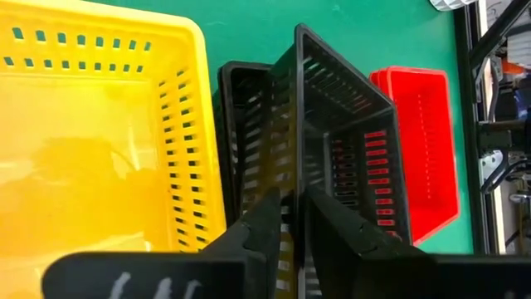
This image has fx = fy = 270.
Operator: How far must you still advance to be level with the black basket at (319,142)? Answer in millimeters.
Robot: 113
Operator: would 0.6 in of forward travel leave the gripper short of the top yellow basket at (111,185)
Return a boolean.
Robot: true
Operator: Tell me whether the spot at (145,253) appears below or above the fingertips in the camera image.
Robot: below
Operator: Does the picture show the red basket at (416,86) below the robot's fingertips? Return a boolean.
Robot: false
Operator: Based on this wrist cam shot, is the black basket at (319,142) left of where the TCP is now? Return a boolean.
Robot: false
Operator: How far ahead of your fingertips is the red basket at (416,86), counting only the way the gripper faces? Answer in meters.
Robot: 0.185
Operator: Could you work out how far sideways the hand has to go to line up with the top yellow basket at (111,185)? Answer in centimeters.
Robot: 9.9 to the left
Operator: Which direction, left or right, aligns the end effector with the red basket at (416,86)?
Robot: right
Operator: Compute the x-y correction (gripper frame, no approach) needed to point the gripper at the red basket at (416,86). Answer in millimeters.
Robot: 142 to the right, then 21 up
